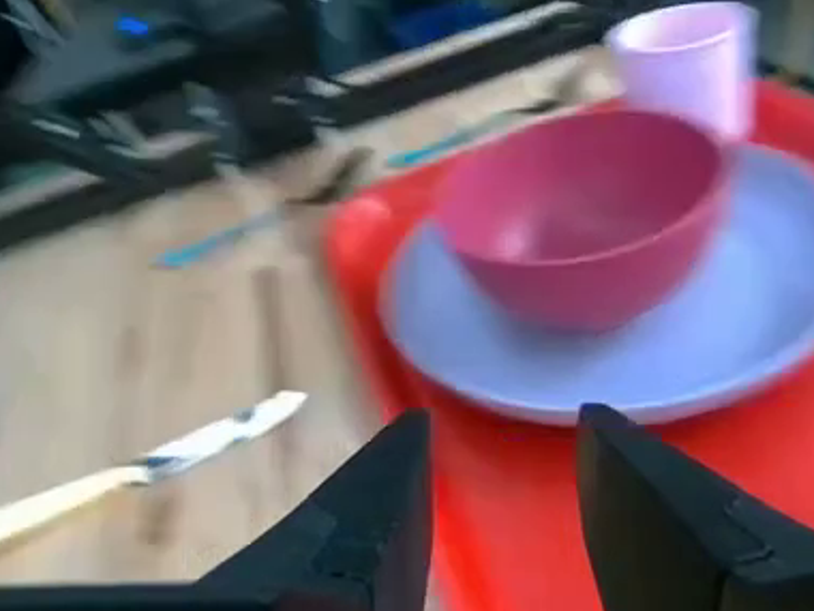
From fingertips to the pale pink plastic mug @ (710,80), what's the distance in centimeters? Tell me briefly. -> About 41.7 cm from the pale pink plastic mug @ (710,80).
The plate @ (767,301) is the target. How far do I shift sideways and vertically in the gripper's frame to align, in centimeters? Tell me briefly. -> The gripper should go 16.5 cm right and 6.7 cm down.
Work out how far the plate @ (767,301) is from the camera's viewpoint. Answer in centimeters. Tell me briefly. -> I'd estimate 36.5 cm.
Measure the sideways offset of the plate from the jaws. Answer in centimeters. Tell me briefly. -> Something like 16.5 cm right.
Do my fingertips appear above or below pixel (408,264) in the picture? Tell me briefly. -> The fingertips appear below pixel (408,264) in the picture.
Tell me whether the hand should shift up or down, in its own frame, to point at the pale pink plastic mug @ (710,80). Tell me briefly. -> You'd move up.
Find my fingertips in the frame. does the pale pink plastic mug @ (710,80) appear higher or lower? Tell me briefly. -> The pale pink plastic mug @ (710,80) is higher in the frame.
